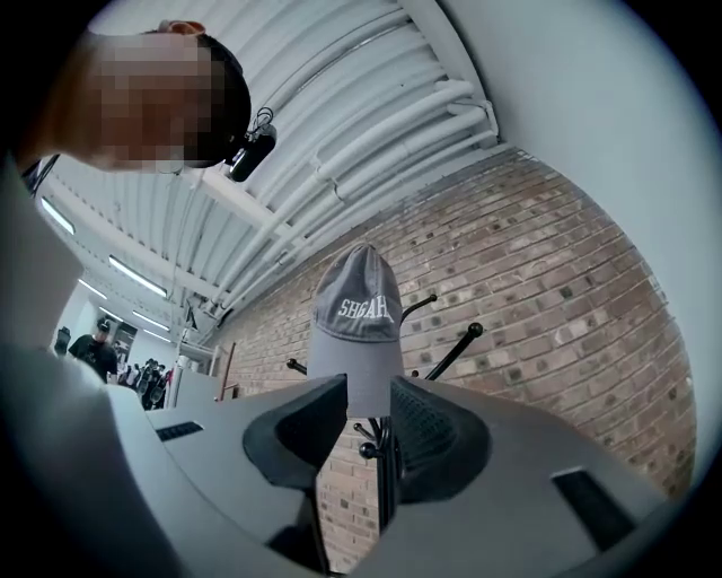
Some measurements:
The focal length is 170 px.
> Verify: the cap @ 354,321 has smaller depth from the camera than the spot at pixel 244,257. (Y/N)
Y
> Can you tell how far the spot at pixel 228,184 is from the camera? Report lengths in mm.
Maybe 1097 mm.
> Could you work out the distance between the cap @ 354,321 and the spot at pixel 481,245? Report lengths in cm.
Just about 67.5 cm.
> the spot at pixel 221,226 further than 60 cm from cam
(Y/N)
Y
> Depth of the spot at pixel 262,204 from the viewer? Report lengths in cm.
Around 135.7 cm.
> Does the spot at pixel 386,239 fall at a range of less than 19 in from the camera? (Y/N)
N
